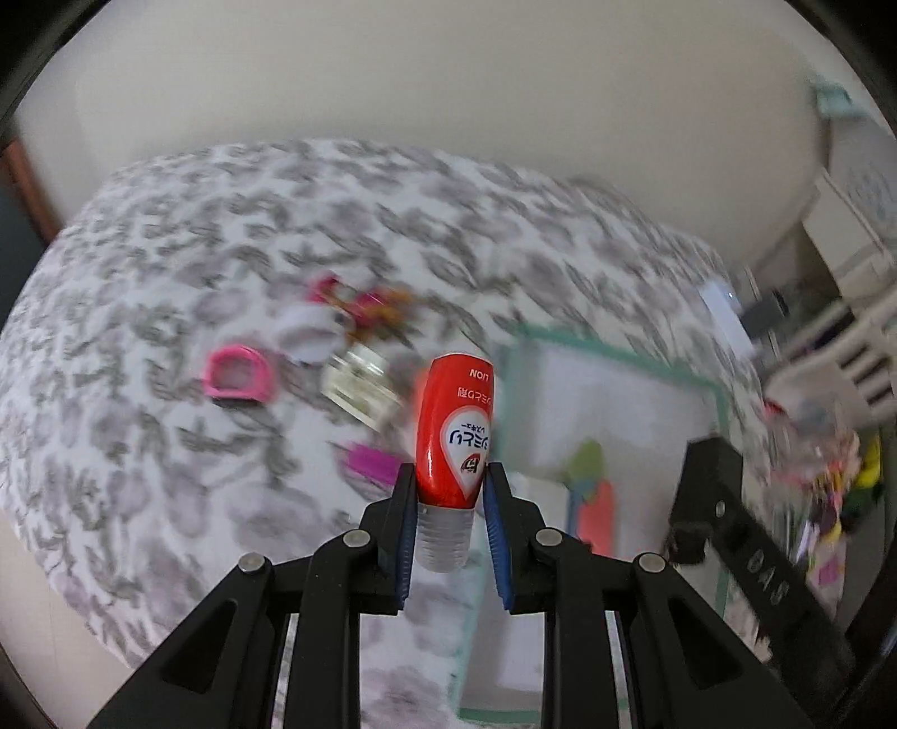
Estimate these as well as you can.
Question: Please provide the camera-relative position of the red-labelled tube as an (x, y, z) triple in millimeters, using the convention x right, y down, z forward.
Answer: 3, 6, 110

